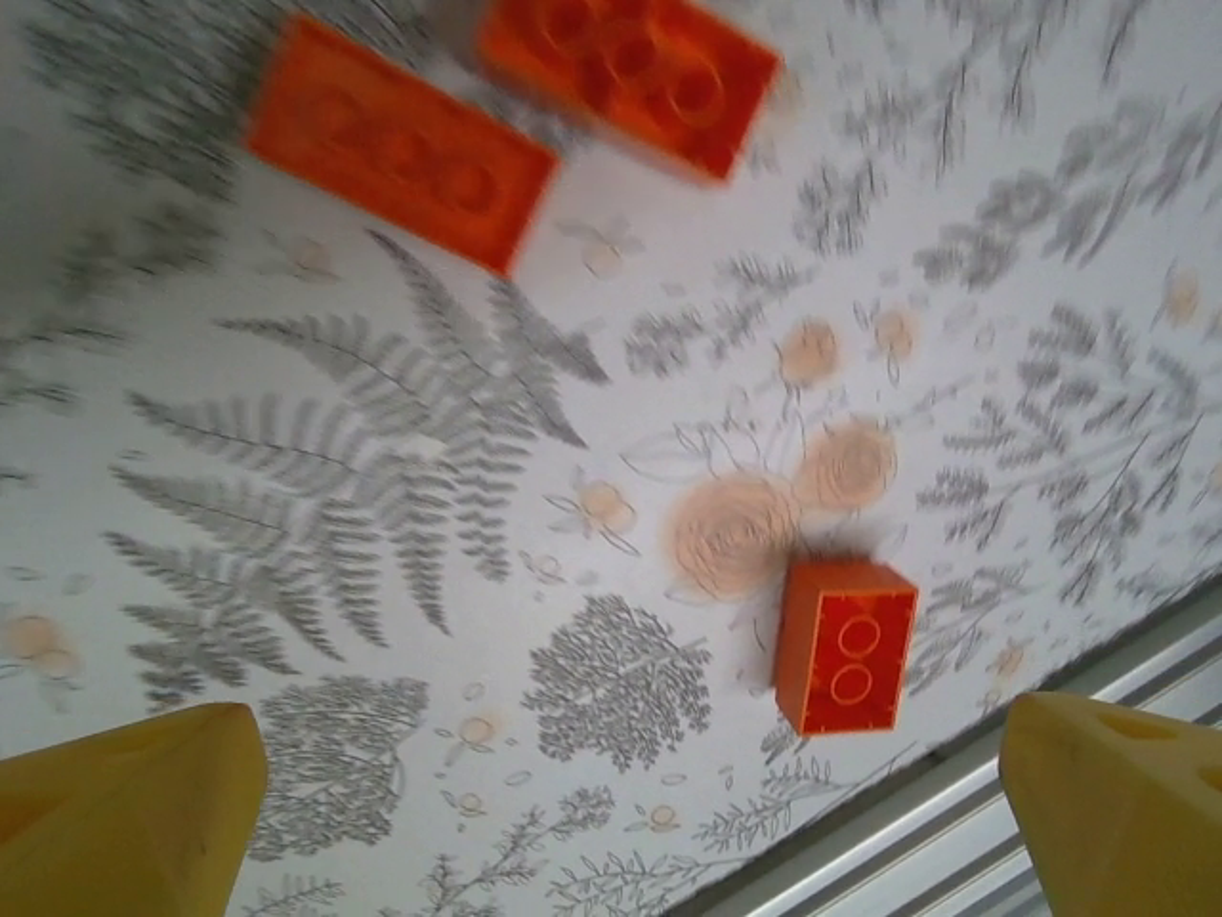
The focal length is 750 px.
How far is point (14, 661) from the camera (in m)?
0.195
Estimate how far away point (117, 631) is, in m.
0.198
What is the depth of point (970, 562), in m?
0.245
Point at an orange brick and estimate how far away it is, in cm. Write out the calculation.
Location: (354, 125)
Edges: (266, 79), (534, 210)
Size in pixels = sqrt((534 - 266)**2 + (210 - 79)**2) = 298 px
Actual size ~ 6.3 cm
Distance from the camera = focal length * actual size / size in pixels = 750 * 6.3 / 298 = 15.9 cm
